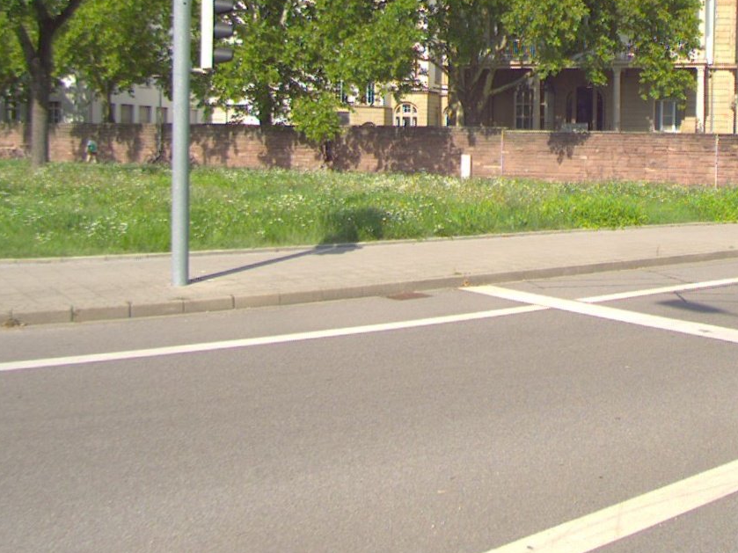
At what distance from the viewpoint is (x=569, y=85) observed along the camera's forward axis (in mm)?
48771

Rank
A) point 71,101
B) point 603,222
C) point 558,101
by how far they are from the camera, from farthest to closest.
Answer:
point 71,101
point 558,101
point 603,222

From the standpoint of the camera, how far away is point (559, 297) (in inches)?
379

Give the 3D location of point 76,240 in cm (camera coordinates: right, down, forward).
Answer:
(-378, -49, 1213)

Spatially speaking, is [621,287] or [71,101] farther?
[71,101]

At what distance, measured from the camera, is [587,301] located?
31.1ft

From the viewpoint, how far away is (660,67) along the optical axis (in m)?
34.3

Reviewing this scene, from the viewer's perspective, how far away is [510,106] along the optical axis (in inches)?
1992

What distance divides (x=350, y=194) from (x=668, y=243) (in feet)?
21.2

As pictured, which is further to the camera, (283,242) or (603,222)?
(603,222)

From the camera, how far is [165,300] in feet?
30.1

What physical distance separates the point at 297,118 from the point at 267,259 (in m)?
29.8

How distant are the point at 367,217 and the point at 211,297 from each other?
4.87m

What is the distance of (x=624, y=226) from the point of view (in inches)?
650

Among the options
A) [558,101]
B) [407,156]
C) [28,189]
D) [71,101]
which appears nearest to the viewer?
[28,189]

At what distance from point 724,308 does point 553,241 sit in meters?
5.46

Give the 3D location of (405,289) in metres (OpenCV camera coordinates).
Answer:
(0.46, 0.14, 10.47)

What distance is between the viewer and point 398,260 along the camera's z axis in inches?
467

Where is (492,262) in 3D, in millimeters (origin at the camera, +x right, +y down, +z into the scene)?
(1668, -170, 11734)

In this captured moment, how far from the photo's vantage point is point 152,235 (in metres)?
12.3

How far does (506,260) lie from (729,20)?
3955 cm

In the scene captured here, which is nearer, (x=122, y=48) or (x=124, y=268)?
(x=124, y=268)

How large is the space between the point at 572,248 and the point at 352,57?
22.5 meters
